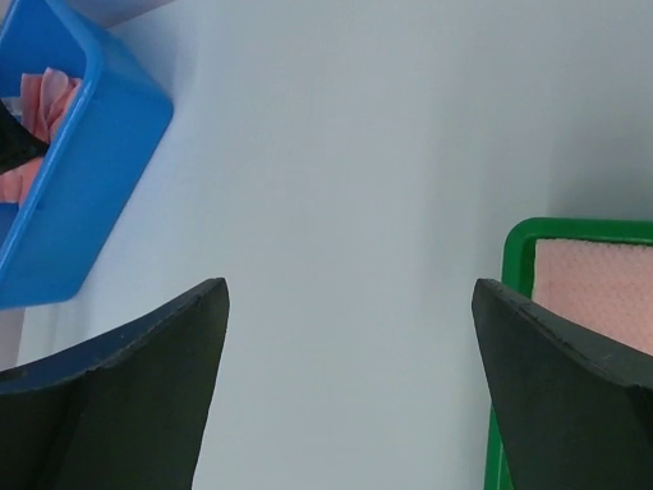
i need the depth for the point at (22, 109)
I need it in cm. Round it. Approximately 70 centimeters.
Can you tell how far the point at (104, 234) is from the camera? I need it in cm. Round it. Approximately 67 centimeters.
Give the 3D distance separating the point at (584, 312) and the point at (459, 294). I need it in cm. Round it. Approximately 12 centimeters.
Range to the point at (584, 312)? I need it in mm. Approximately 278 millimeters.
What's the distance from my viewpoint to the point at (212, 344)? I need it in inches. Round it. Approximately 5 inches.
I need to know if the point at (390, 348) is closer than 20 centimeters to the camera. No.
